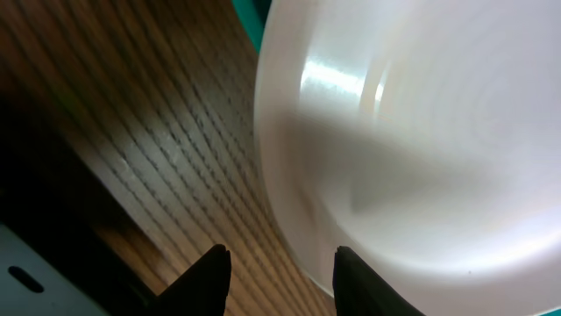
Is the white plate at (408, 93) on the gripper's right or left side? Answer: Right
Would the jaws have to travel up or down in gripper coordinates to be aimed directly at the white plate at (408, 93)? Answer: Up
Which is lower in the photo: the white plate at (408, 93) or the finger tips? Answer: The finger tips
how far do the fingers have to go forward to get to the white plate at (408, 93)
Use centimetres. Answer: ~2.5 cm
